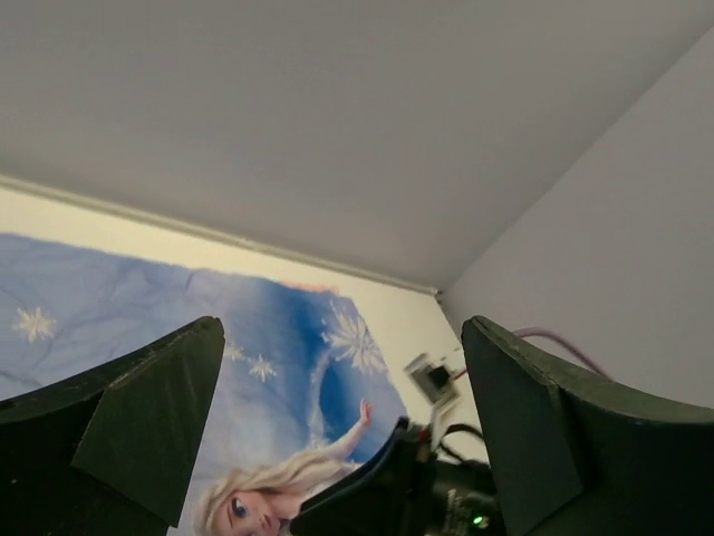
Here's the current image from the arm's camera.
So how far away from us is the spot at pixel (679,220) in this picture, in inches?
29.8 inches
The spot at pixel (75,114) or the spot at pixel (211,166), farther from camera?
The spot at pixel (211,166)
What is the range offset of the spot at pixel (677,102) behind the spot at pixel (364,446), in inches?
7.7 inches
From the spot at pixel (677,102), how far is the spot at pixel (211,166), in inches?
32.9 inches
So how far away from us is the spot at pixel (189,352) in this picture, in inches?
4.8 inches
